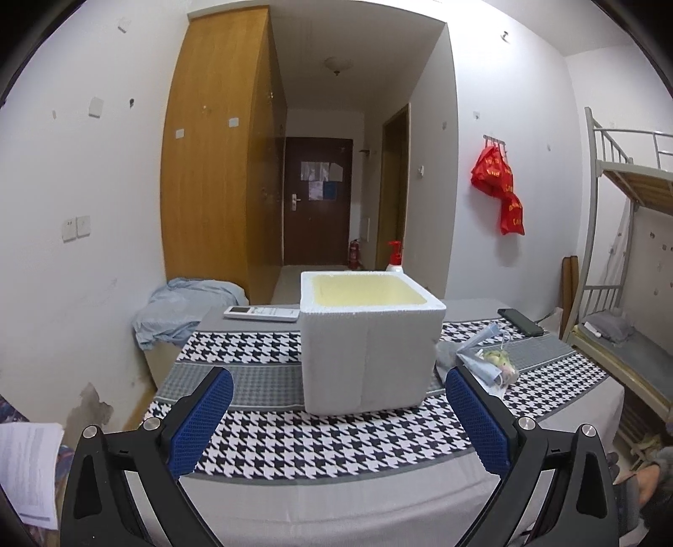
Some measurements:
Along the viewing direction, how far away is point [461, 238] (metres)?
1.495 m
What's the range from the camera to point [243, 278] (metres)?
1.523 m
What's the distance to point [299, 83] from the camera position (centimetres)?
236.2 cm
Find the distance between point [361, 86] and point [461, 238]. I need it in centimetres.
242.4 cm
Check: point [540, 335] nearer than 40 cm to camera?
No
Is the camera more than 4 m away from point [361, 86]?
No
